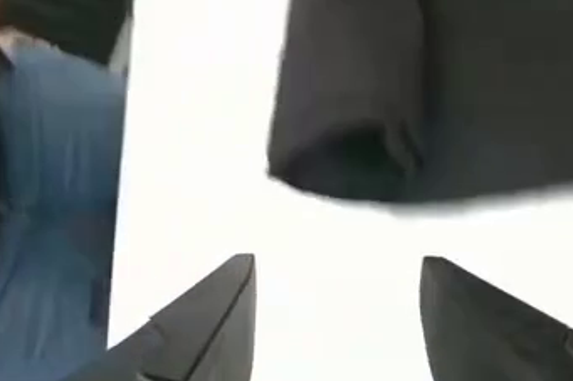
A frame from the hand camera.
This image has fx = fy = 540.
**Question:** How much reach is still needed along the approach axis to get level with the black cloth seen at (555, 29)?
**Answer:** about 1.9 inches

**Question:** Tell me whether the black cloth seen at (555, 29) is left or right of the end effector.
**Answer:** right

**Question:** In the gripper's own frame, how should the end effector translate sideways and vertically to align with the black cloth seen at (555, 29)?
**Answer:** 2.3 inches to the right, 1.7 inches up

